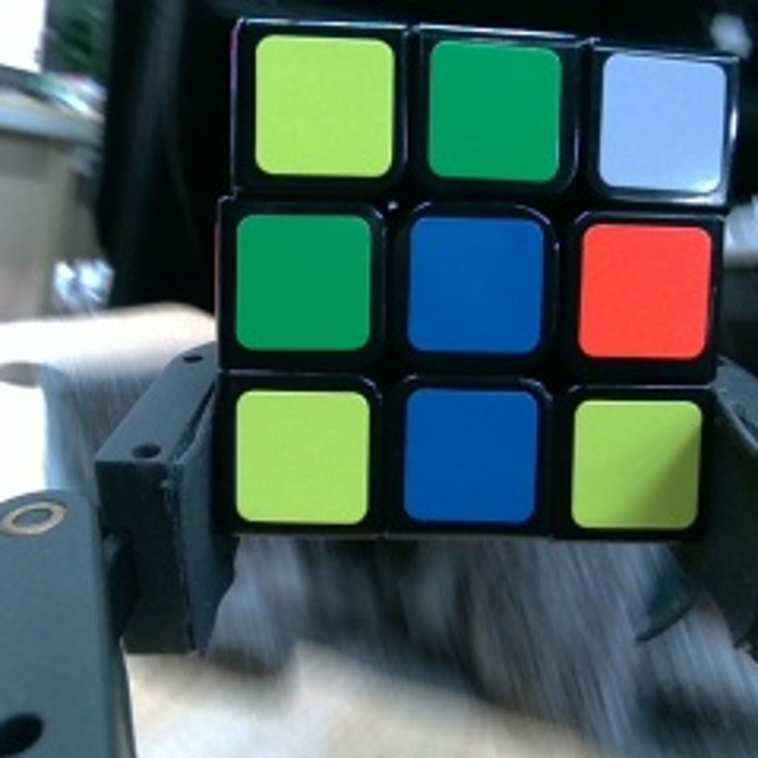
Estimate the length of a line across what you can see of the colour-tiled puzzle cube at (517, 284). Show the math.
Actual size ≈ 6.0 cm
Opposite edges: (220, 275), (716, 290)
Apparent size = √((716 − 220)² + (290 − 275)²) = 496 px
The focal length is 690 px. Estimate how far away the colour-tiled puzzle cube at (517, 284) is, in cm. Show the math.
Distance = focal length × actual size / apparent size = 690 × 6.0 / 496 = 8.3 cm
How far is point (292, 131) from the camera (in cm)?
8.0
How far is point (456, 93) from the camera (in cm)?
8.0
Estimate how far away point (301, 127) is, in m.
0.080
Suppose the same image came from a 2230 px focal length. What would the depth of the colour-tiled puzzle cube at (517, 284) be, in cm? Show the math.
Distance = focal length × actual size / apparent size = 2230 × 6.0 / 496 = 27.0 cm
